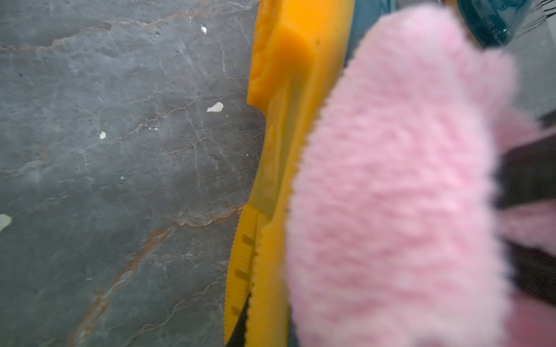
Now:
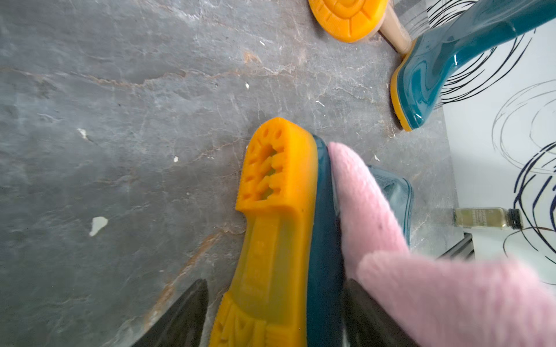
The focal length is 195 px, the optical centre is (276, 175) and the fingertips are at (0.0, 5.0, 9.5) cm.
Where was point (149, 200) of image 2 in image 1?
[68, 190]
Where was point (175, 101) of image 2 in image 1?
[98, 61]
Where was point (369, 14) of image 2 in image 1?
out of view
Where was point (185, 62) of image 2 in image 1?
[109, 10]
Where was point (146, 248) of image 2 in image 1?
[67, 250]
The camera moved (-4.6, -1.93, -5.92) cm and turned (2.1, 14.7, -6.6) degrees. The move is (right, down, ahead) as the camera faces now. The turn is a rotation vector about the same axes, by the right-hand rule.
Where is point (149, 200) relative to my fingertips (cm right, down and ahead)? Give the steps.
In image 1: (68, 190)
Lens distortion: small
Without the rotation = (68, 190) rotated by (-2.1, -14.7, 6.6) degrees = (-86, 167)
Shift in x = -86 - 149 = -235 px
Pixels from centre = -86 - 276 = -362 px
Depth = (focal length * move right - pixels from centre * move ahead) / shift = (195 * (-4.6) - (-362) * (-5.92)) / (-235) = (-897 - 2143.04) / (-235) = -3040.04 / (-235) = 12.9 cm
Right of the camera = (x - centre x) * depth / focal length = (149 - 276) * 12.9 / 195 = -8.4 cm
Down from the camera = (y - centre y) * depth / focal length = (200 - 175) * 12.9 / 195 = 1.7 cm
Offset = (right, down, depth) - fingertips = (-8.4, 1.7, 12.9) - (0.0, 5.0, 9.5) = (-8.4, -3.3, 3.4) cm
Between the fingers? no
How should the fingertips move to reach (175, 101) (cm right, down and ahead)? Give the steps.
In image 1: (98, 61)
Lens distortion: small
Without the rotation = (98, 61) rotated by (-2.1, -14.7, 6.6) degrees = (4, 5)
Shift in x = 4 - 175 = -171 px
Pixels from centre = 4 - 276 = -272 px
Depth = (focal length * move right - pixels from centre * move ahead) / shift = (195 * (-4.6) - (-272) * (-5.92)) / (-171) = (-897 - 1610.24) / (-171) = -2507.24 / (-171) = 14.7 cm
Right of the camera ≈ -7.6 cm
Down from the camera ≈ -5.3 cm
Offset = (right, down, depth) - fingertips = (-7.6, -5.3, 14.7) - (0.0, 5.0, 9.5) = (-7.6, -10.3, 5.2) cm
Between the fingers? no
